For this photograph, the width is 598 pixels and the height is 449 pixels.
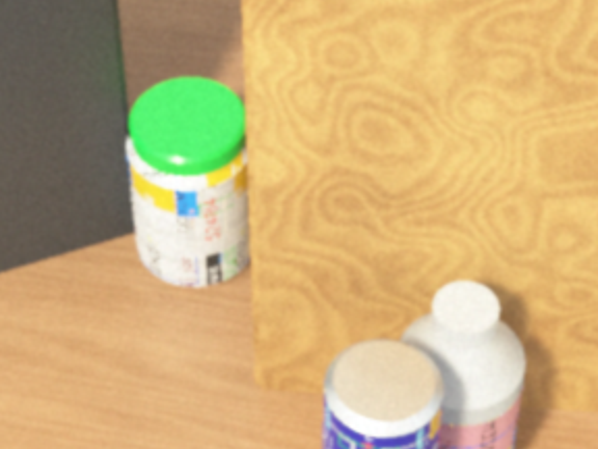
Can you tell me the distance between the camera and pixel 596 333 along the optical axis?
968 mm

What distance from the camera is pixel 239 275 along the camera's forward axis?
1.076 meters

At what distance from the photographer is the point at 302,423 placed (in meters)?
1.013

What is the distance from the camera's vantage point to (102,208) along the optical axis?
1070mm
